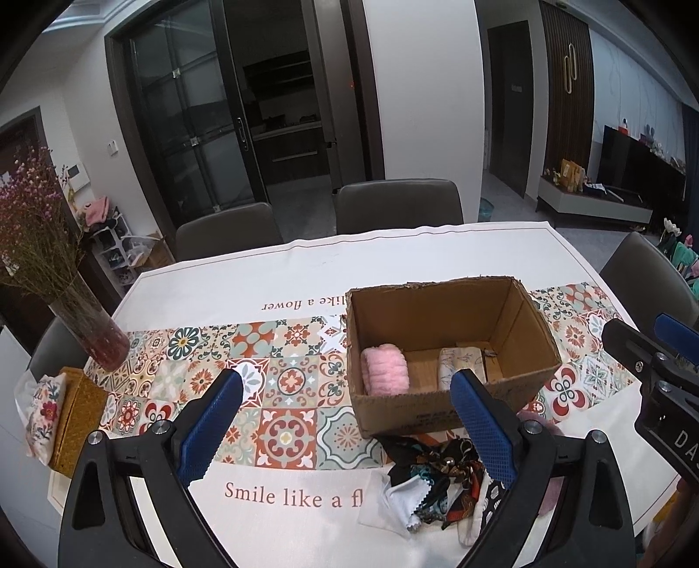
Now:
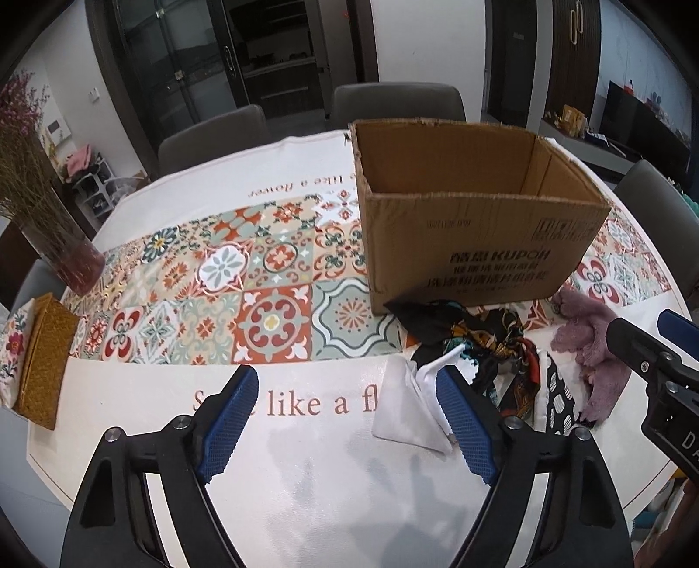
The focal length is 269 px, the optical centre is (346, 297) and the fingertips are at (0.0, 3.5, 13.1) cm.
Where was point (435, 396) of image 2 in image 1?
[398, 506]
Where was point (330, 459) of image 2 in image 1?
[326, 536]
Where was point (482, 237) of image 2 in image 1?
[439, 406]
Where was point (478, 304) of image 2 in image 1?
[446, 429]
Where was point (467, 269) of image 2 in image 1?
[430, 419]
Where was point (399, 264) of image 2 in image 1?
[377, 421]
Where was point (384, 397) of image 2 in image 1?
[367, 498]
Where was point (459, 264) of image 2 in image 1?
[423, 418]
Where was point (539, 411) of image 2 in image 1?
[476, 515]
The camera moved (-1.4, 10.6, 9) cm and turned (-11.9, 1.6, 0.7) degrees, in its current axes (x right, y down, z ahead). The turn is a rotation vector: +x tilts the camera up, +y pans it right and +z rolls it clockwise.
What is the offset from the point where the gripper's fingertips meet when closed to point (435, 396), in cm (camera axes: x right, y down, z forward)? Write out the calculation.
Same point in image 1: (398, 506)
Lens distortion: too large to triangulate
Estimated depth ≈ 18.3 cm
Right of the camera ≈ 6.6 cm
Down from the camera ≈ 7.3 cm
Offset = (right, down, depth) - fingertips = (6.6, 7.3, 18.3) - (0.0, 3.5, 13.1) = (6.6, 3.8, 5.2) cm
Between the fingers? no
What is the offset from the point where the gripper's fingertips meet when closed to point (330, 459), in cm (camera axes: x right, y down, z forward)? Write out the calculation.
Same point in image 1: (326, 536)
Lens distortion: too large to triangulate
Estimated depth ≈ 21.1 cm
Right of the camera ≈ -1.5 cm
Down from the camera ≈ 14.7 cm
Offset = (right, down, depth) - fingertips = (-1.5, 14.7, 21.1) - (0.0, 3.5, 13.1) = (-1.5, 11.2, 8.0) cm
Between the fingers? no
